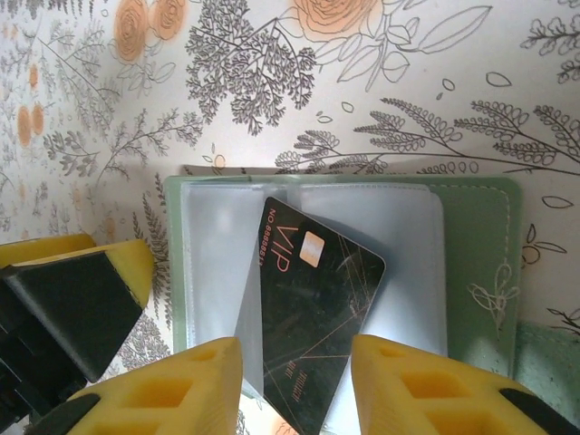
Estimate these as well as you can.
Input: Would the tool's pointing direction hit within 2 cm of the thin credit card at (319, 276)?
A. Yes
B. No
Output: A
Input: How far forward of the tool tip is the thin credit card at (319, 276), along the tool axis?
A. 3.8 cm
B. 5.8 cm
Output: A
